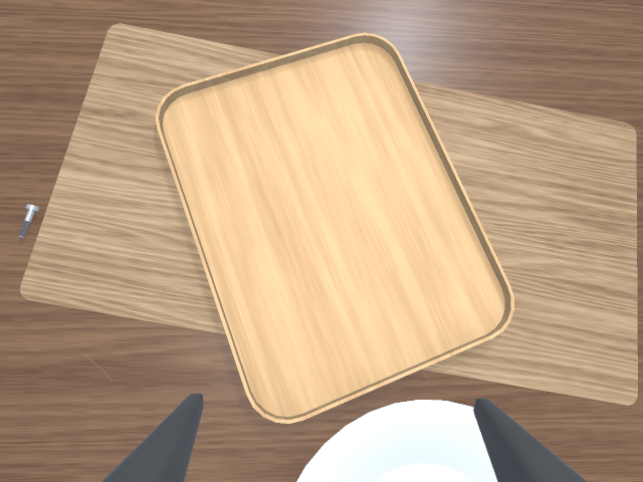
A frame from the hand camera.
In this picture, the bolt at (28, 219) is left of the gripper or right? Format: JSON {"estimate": "left"}
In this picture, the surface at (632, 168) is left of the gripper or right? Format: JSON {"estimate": "right"}
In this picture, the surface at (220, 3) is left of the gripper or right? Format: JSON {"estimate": "left"}
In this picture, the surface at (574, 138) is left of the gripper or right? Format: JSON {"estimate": "right"}
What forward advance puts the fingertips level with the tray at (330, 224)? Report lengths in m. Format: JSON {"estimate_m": 0.181}
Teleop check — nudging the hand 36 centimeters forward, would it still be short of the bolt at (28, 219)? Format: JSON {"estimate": false}
